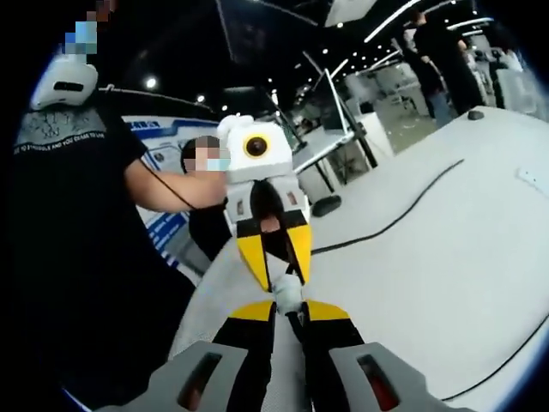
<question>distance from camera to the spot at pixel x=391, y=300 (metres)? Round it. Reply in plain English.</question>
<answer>From the lens, the spot at pixel x=391, y=300 is about 0.21 metres away.</answer>
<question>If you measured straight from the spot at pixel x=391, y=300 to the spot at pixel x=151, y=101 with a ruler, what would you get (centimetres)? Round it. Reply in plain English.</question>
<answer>Measured in 3D, the distance from the spot at pixel x=391, y=300 to the spot at pixel x=151, y=101 is 270 centimetres.</answer>
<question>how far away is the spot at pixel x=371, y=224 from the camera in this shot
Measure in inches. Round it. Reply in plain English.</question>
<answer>Measured from the camera, the spot at pixel x=371, y=224 is 15 inches away.</answer>
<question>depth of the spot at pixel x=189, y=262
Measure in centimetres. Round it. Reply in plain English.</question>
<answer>The z-distance from the camera to the spot at pixel x=189, y=262 is 79 centimetres.</answer>
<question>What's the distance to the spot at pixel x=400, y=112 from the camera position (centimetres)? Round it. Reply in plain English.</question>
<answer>The spot at pixel x=400, y=112 lies at roughly 323 centimetres from the camera.</answer>
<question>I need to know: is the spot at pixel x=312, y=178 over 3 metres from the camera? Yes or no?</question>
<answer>no</answer>
